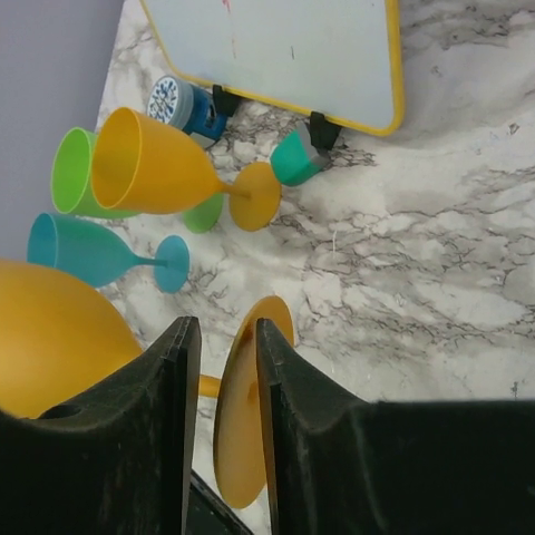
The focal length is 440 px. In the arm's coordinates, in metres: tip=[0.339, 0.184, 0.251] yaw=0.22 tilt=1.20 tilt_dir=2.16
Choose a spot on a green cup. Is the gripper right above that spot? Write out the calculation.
Green cup: pixel (69, 151)
Going straight down, the gripper lands at: (461, 336)
Error right in the image ≈ -0.295 m
Error up in the image ≈ 0.191 m
Image right, in the arm's axes = (cos(yaw), sin(yaw)) = (cos(0.22), sin(0.22)) = (0.976, 0.218)
Image up, in the arm's axes = (-sin(yaw), cos(yaw)) = (-0.218, 0.976)
Move = error right · image right + error up · image up = -0.295 · (0.976, 0.218) + 0.191 · (-0.218, 0.976) = (-0.330, 0.122) m
Target = tip + move = (0.339, 0.184) + (-0.330, 0.122) = (0.009, 0.306) m
Distance to move = √((-0.330)² + 0.122²) = 0.352 m
Lined up (within 0.02 m)? 0.352 ≥ 0.02, so no
